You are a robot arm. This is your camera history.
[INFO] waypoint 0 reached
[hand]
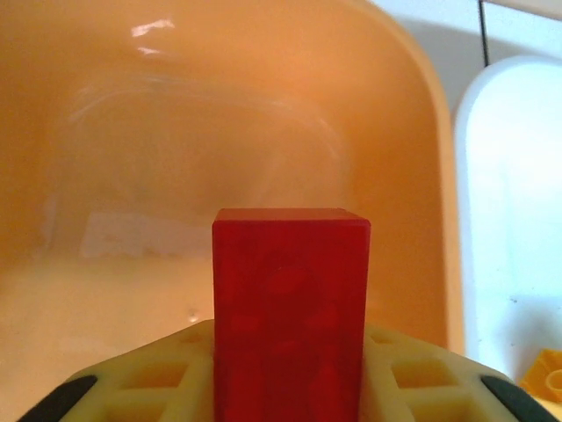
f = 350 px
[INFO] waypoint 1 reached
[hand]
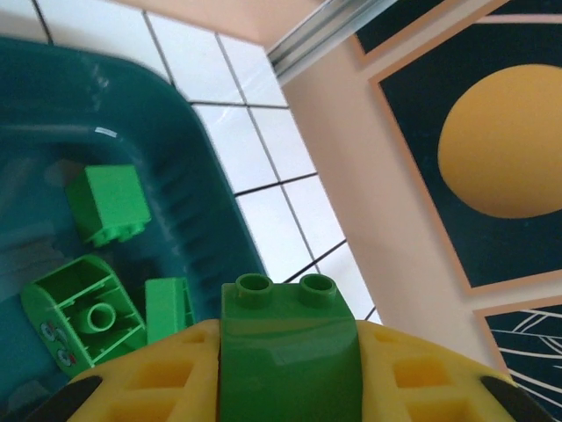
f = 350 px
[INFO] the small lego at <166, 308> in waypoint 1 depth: 19 cm
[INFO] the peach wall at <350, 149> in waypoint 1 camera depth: 51 cm
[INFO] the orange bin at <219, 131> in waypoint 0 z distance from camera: 17 cm
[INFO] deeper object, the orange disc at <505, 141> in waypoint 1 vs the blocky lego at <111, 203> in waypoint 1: the orange disc
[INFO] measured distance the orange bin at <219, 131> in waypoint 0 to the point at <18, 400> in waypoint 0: 13 cm
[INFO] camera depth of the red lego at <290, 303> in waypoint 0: 7 cm
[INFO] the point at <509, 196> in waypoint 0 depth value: 20 cm
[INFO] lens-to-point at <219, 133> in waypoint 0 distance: 17 cm
